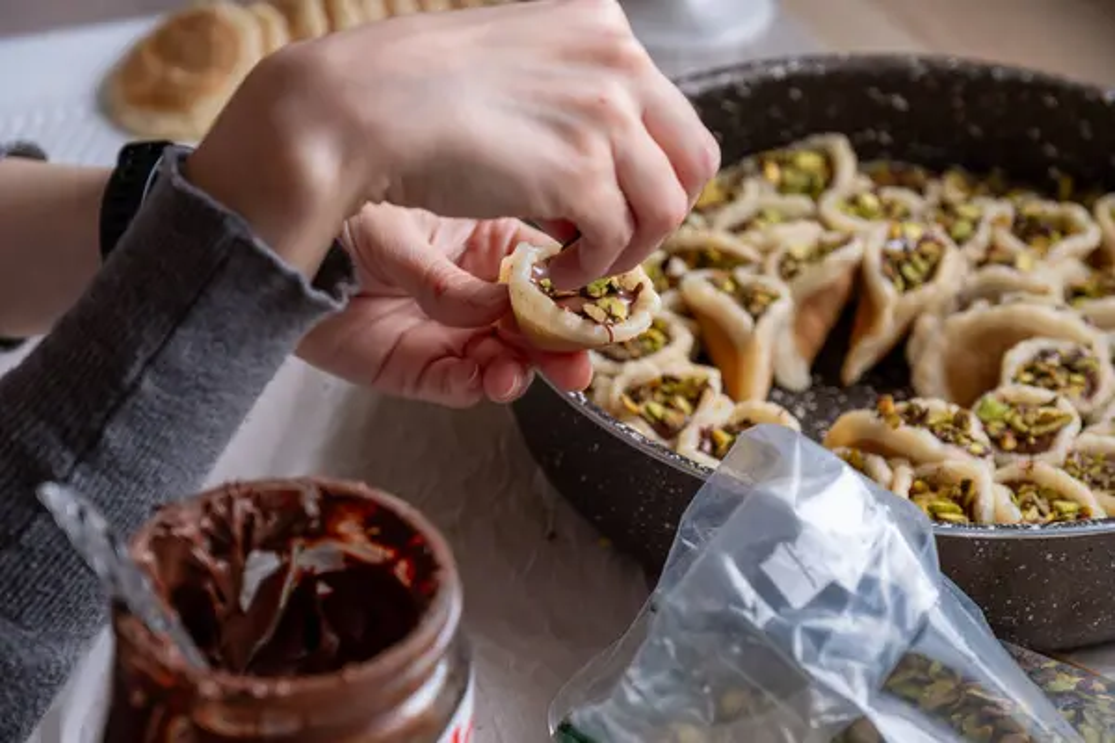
<question>Find the depth of the spoon in jar. In cm, please. Number only.</question>
<answer>53.0</answer>
<question>Find the depth of the black watch strap. In cm, please. Number only.</question>
<answer>74.9</answer>
<question>Find the depth of point 491,51. In cm, please. Number only.</question>
<answer>64.6</answer>
<question>Find the depth of point 145,485. In cm, please. Number only.</question>
<answer>64.0</answer>
<question>Find the depth of point 30,615. In cm, please. Number only.</question>
<answer>65.4</answer>
